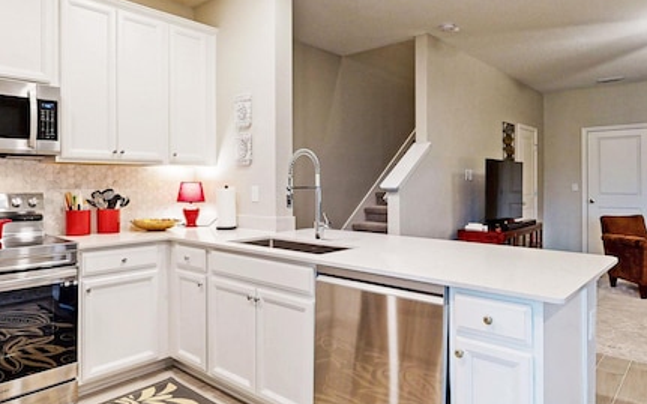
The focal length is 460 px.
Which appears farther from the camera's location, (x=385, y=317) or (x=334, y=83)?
(x=334, y=83)

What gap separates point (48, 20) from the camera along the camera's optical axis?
2567 millimetres

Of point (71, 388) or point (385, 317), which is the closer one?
point (385, 317)

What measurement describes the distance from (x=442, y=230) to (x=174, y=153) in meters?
3.11

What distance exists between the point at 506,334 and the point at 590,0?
3.55 m

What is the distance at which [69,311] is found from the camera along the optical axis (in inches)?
96.8

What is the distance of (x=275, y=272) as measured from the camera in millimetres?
2324

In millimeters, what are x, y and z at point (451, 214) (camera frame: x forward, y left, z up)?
(5366, -1405, -123)

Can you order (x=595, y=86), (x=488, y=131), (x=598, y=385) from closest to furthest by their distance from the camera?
(x=598, y=385) → (x=488, y=131) → (x=595, y=86)

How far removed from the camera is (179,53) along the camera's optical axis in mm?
3284

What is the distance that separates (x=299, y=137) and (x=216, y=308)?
266cm

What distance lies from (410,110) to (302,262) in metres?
5.10

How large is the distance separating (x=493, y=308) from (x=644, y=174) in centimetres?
703

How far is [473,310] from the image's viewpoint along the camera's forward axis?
5.60ft

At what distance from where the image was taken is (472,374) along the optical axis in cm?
172

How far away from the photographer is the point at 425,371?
183 centimetres

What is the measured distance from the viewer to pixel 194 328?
2817mm

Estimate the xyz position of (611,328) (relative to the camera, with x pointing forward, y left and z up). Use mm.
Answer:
(4340, -2465, -1078)

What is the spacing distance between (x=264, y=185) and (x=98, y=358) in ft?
4.93

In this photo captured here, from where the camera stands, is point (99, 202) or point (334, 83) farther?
point (334, 83)

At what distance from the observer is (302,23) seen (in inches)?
169

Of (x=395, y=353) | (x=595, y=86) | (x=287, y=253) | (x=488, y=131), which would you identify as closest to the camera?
(x=395, y=353)

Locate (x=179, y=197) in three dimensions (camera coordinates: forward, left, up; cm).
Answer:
(349, 112, 4)
